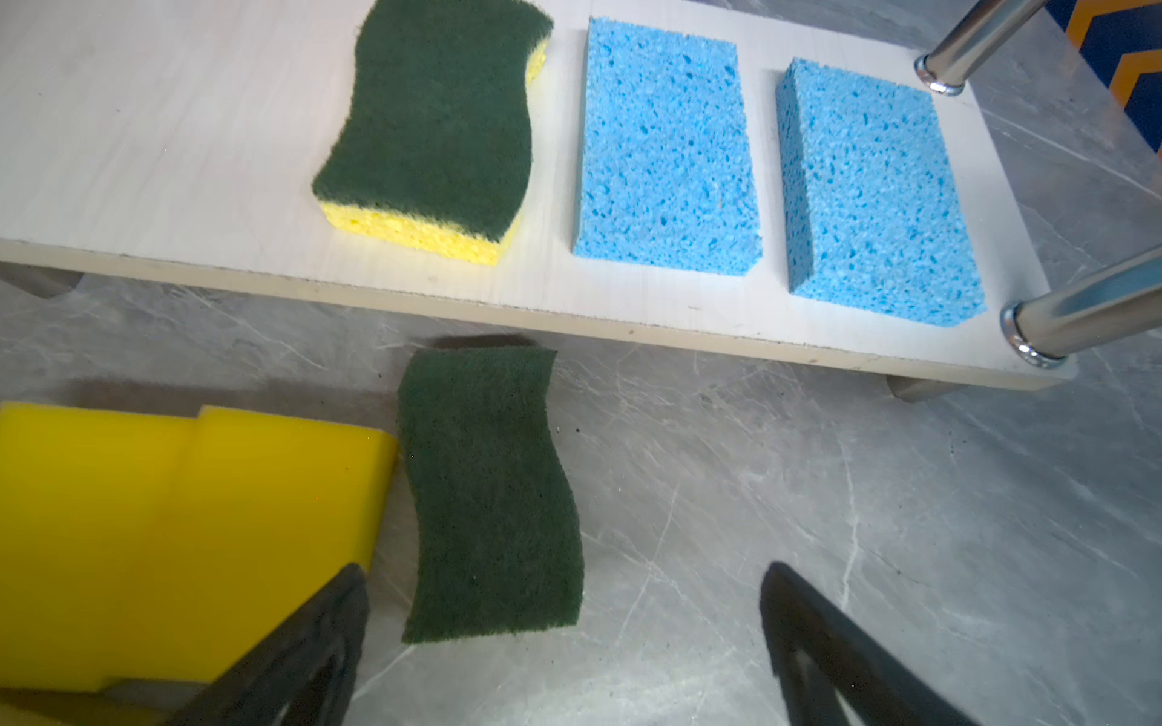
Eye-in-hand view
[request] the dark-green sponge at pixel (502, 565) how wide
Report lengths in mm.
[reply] Roughly 65 mm
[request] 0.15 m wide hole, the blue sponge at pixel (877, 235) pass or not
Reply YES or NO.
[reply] YES
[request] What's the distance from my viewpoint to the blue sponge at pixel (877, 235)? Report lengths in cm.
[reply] Roughly 17 cm
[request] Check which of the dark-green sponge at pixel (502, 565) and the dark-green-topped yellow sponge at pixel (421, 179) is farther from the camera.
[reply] The dark-green sponge
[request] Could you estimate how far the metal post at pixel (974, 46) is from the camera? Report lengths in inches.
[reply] Roughly 9 in
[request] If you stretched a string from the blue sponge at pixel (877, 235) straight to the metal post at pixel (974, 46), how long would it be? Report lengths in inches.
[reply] Roughly 6 in
